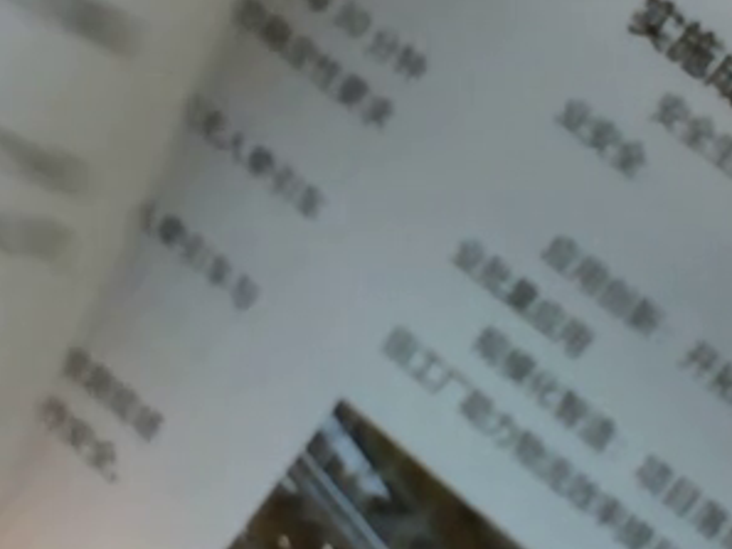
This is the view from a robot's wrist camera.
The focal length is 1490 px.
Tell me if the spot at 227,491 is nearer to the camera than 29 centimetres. Yep.
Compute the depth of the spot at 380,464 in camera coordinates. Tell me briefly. 13.5 centimetres from the camera.
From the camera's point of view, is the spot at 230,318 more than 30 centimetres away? Nope.
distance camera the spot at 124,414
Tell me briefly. Roughly 14.1 centimetres.
